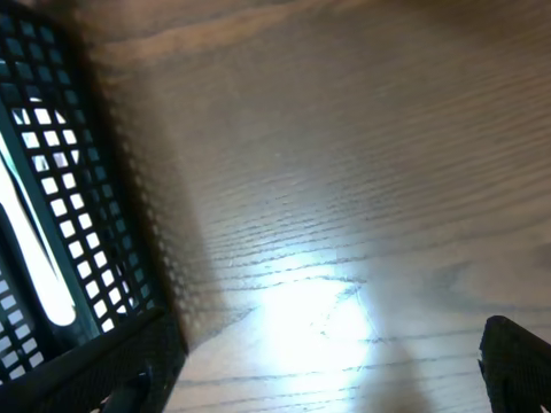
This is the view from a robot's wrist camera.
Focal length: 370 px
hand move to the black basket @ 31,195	141 mm to the left, 2 mm up, 89 mm forward
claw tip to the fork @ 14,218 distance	286 mm
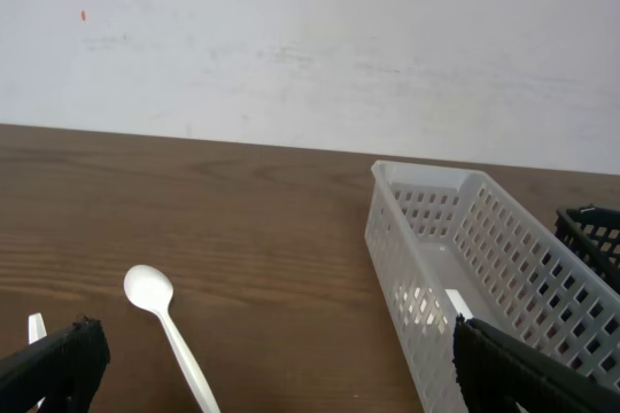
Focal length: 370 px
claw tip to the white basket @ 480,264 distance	348 mm
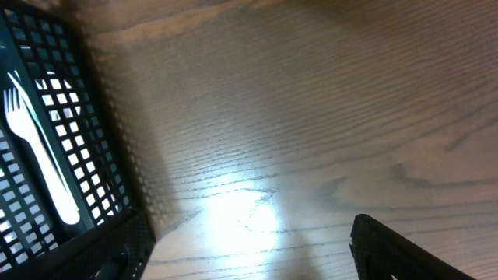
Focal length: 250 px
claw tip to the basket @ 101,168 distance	191 mm
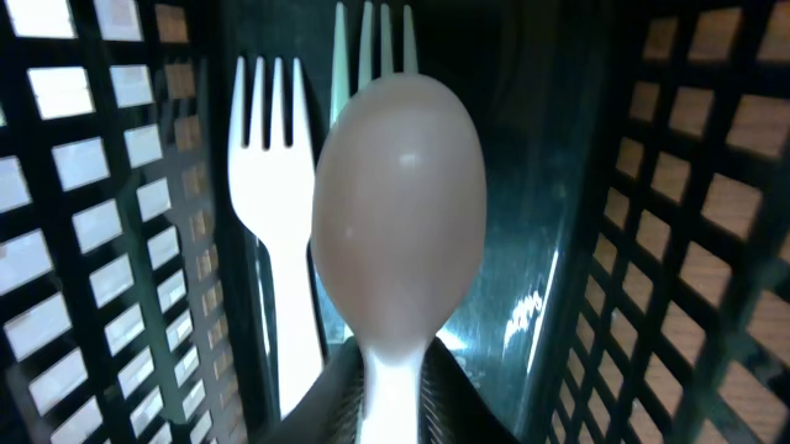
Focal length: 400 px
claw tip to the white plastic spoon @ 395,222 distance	37 mm
